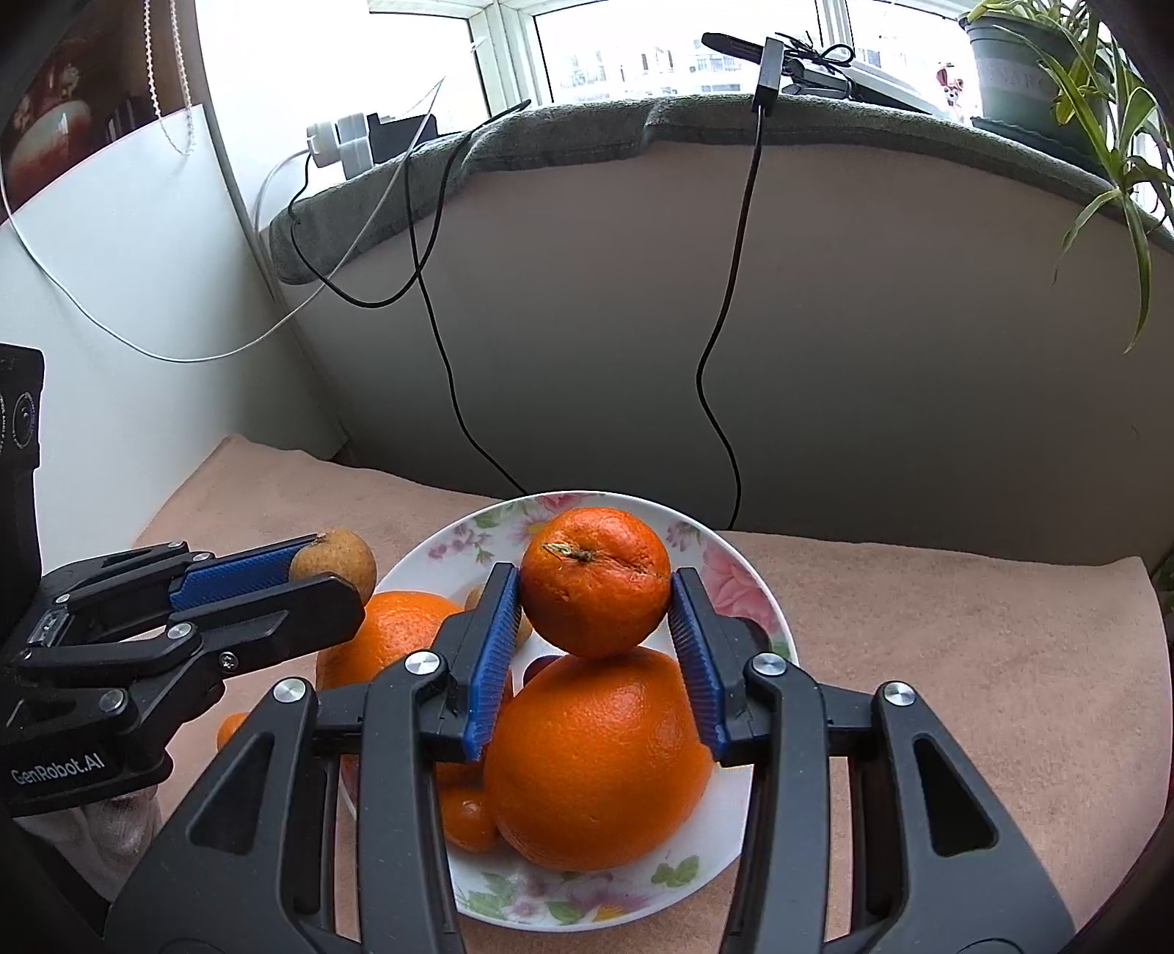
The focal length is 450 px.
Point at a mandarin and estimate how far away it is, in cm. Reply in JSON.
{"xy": [596, 582], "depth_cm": 10.4}
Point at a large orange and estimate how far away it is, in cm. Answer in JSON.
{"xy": [596, 756], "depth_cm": 9.1}
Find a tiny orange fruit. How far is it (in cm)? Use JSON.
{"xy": [468, 819], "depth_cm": 10.7}
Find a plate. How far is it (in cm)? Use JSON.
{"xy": [742, 580], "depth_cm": 15.8}
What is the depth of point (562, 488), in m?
0.454
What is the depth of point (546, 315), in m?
0.321
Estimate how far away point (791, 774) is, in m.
0.049
